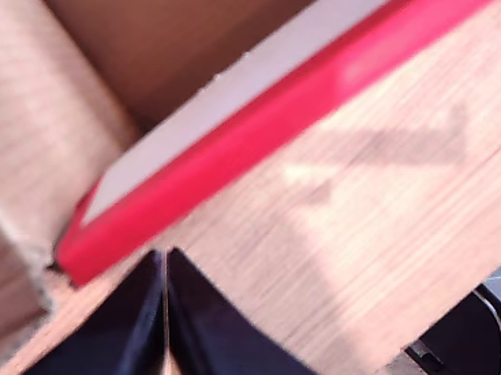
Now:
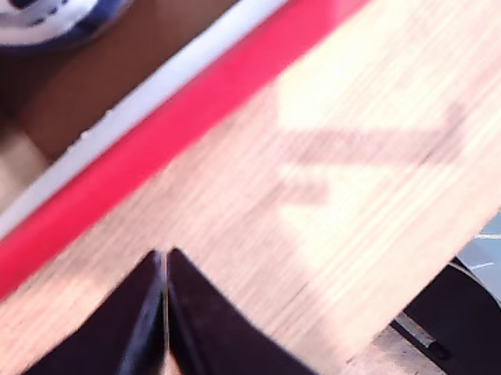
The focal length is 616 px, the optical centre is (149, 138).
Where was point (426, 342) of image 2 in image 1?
[421, 353]
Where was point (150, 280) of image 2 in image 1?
on the gripper
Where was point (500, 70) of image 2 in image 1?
out of view
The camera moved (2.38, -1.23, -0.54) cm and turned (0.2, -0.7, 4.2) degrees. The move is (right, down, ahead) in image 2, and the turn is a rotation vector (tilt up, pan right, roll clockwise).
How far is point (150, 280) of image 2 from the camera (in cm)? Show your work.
In image 1: it moves with the camera, so can't triangulate
Depth ~ 11.5 cm
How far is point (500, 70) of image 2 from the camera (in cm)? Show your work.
In image 1: out of view, so can't triangulate
Depth ~ 19.1 cm
